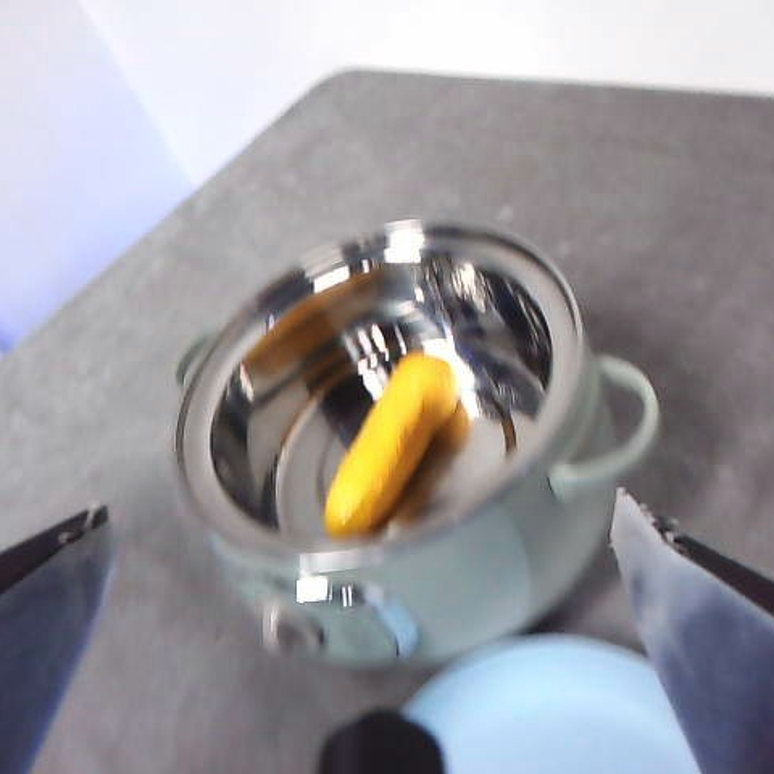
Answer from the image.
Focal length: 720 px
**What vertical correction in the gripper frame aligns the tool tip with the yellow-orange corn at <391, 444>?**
down: 117 mm

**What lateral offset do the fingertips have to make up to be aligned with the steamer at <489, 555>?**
right: 56 mm

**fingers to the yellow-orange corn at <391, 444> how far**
298 mm

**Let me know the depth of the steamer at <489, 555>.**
338 mm

